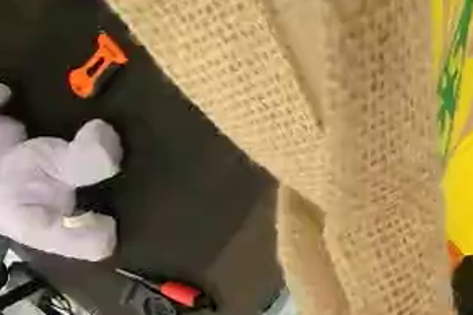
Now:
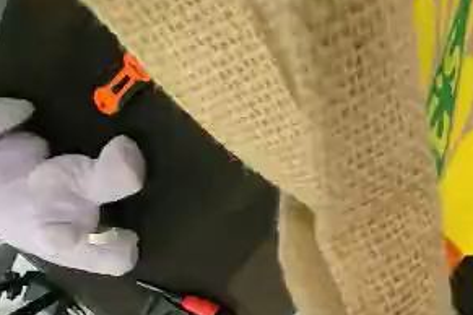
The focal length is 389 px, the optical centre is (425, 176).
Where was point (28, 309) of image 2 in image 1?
[10, 296]
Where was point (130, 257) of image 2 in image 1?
[108, 242]
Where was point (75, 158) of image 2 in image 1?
[50, 140]
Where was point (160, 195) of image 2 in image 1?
[136, 179]
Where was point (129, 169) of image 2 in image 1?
[105, 152]
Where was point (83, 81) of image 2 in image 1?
[59, 64]
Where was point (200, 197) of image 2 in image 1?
[178, 181]
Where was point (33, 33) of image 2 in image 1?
[10, 16]
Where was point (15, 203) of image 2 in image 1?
out of view
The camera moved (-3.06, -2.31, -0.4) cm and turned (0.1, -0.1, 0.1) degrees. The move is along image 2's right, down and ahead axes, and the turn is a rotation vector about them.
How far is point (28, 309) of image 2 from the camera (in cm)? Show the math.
In image 1: (10, 296)
Lens distortion: too large to triangulate
Depth ~ 68.7 cm
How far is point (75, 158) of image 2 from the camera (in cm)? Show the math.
In image 1: (50, 140)
Lens distortion: too large to triangulate
Depth ~ 53.7 cm
